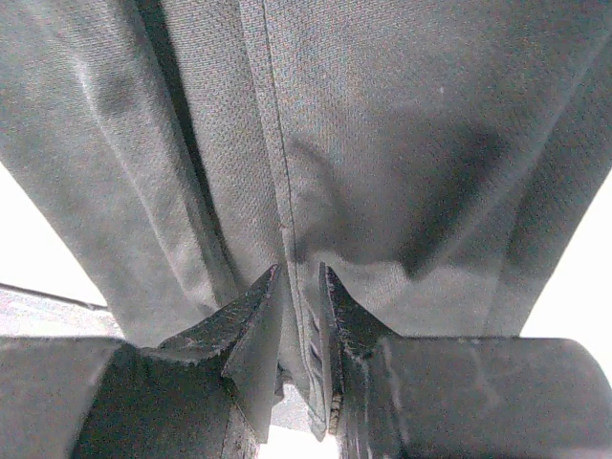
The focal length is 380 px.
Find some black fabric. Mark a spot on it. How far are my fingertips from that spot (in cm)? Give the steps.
Where the fingertips would meet: pixel (300, 274), depth ≈ 14.9 cm
Black fabric: pixel (417, 147), depth ≈ 11.6 cm
Forward = object depth - fingertip depth = 11.6 - 14.9 = -3.3 cm
Right of the fingertips ≈ 3.7 cm
Down from the fingertips ≈ -4.3 cm
Distance = √(forward² + right² + down²) = √((-3.3)² + 3.7² + (-4.3)²) = 6.6 cm
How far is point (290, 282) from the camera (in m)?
0.17
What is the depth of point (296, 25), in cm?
10.0
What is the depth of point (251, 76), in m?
0.11
